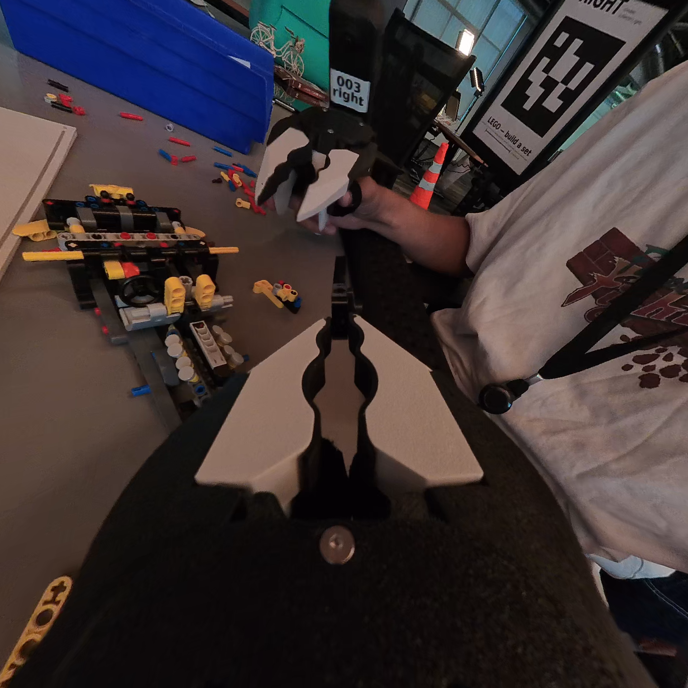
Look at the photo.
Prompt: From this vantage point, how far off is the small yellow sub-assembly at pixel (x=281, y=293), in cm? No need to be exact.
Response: 25 cm

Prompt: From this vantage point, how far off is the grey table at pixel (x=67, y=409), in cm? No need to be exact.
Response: 15 cm

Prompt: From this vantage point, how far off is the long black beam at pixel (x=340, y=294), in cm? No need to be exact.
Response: 14 cm

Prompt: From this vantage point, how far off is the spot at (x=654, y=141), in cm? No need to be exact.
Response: 26 cm

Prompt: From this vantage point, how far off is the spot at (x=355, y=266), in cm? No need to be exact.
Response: 36 cm

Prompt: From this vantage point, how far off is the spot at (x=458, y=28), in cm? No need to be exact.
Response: 498 cm

